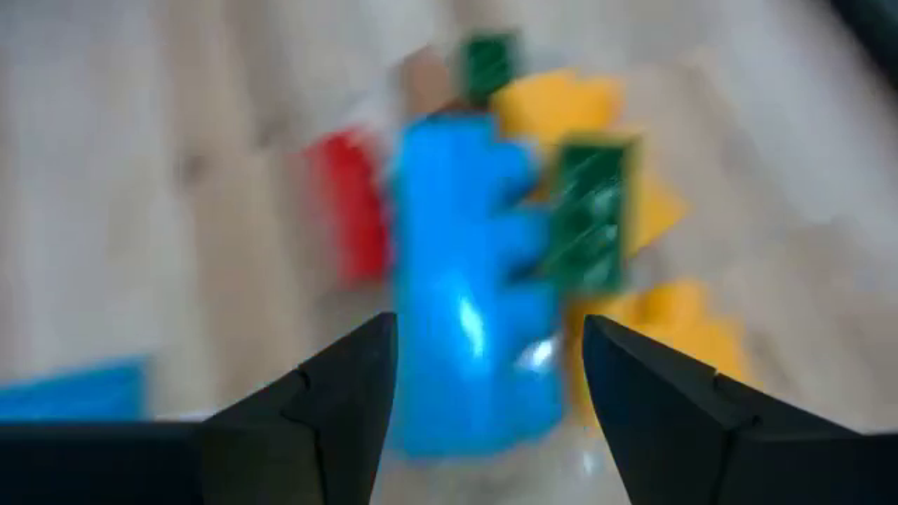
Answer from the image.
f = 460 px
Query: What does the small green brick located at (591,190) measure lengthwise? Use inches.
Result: About 2.6 in.
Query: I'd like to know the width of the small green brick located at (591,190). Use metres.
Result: About 0.030 m.
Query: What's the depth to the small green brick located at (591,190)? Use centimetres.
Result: About 19.1 cm.
